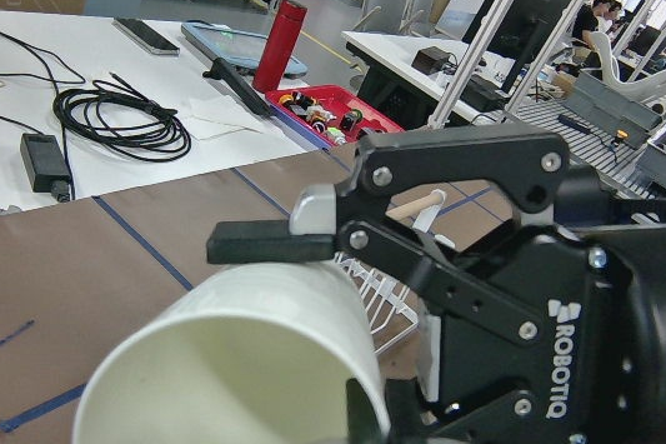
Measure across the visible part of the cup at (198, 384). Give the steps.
Actual span ≈ 7.5 cm
Edges: (79, 404), (373, 355)
Span in pixels = √((373 - 79)² + (404 - 355)²) = 298 px
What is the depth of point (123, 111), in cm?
105.7
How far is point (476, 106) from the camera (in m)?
2.066
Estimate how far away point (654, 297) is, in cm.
16.2
